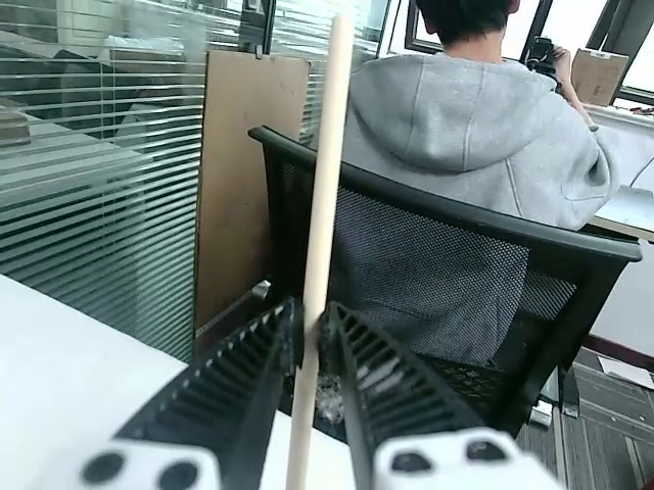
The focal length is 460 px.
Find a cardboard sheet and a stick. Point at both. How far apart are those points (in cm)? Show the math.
Cardboard sheet: pixel (252, 92), depth ≈ 109.9 cm
Stick: pixel (339, 61), depth ≈ 13.4 cm
Difference in the image plane ≈ 37.0 cm
Depth difference = 109.9 − 13.4 = 96.5 cm
Distance = √(difference in the image plane² + depth difference²) = √(37.0² + 96.5²) = 103.4 cm
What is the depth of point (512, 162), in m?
0.71
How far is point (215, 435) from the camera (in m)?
0.08
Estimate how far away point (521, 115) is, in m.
0.71
